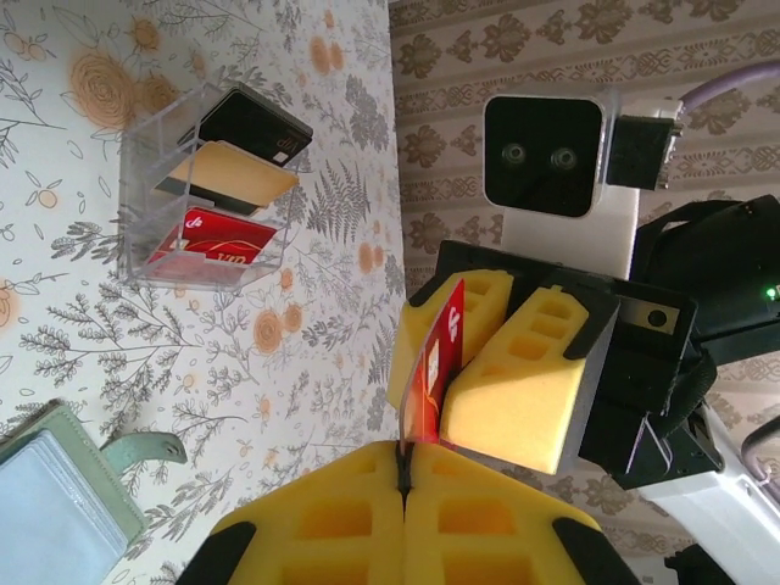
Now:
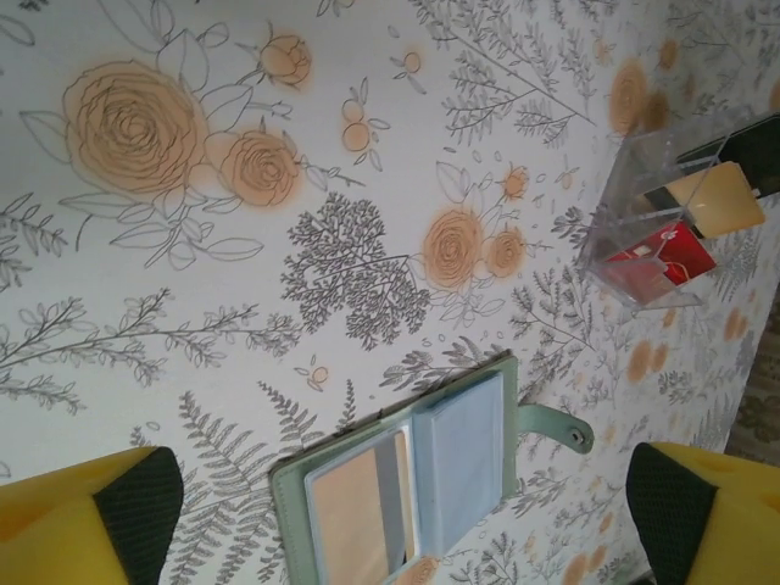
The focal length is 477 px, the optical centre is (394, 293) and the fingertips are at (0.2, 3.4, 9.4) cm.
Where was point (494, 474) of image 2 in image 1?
[97, 529]
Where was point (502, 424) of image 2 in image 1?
[81, 478]
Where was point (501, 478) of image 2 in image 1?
[115, 525]
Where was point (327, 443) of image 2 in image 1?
out of view
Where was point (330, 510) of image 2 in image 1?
out of view
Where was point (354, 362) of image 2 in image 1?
out of view
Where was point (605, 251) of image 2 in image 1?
[142, 255]
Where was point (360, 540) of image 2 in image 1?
out of view
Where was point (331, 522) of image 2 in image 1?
out of view
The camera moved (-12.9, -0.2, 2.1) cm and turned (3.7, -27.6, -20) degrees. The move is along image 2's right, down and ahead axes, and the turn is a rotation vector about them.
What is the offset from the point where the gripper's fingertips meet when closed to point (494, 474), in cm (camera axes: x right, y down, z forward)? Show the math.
Same point in image 1: (97, 529)
Lens distortion: small
Corrected for the turn = (97, 529) rotated by (-3.7, 27.6, 20) degrees = (296, 459)
Disparity in x = 296 − 494 = -198 px
Pixels from centre = 296 − 394 = -98 px
Depth = (focal length × move right − pixels from centre × move ahead) ÷ disparity = (477 × (-12.9) − (-98) × 2.1) ÷ (-198) = (-6153.3 − (-205.8)) ÷ (-198) = -5947.5 ÷ (-198) = 30.0 cm
Right of the camera = (x − centre x) × depth ÷ focal length = (494 − 394) × 30.0 ÷ 477 = 6.3 cm
Down from the camera = (y − centre y) × depth ÷ focal length = (474 − 293) × 30.0 ÷ 477 = 11.4 cm
From the fingertips = (right, down, depth) − fingertips = (6.3, 11.4, 30.0) − (0.2, 3.4, 9.4) = (6.1, 8.0, 20.6) cm
Between the fingers? no
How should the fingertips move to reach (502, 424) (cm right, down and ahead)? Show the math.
Same point in image 1: (81, 478)
Lens distortion: small
Corrected for the turn = (81, 478) rotated by (-3.7, 27.6, 20) degrees = (301, 413)
Disparity in x = 301 − 502 = -201 px
Pixels from centre = 301 − 394 = -93 px
Depth = (focal length × move right − pixels from centre × move ahead) ÷ disparity = (477 × (-12.9) − (-93) × 2.1) ÷ (-201) = (-6153.3 − (-195.3)) ÷ (-201) = -5958 ÷ (-201) = 29.6 cm
Right of the camera = (x − centre x) × depth ÷ focal length = (502 − 394) × 29.6 ÷ 477 = 6.7 cm
Down from the camera = (y − centre y) × depth ÷ focal length = (424 − 293) × 29.6 ÷ 477 = 8.1 cm
From the fingertips = (right, down, depth) − fingertips = (6.7, 8.1, 29.6) − (0.2, 3.4, 9.4) = (6.5, 4.7, 20.2) cm
Between the fingers? no
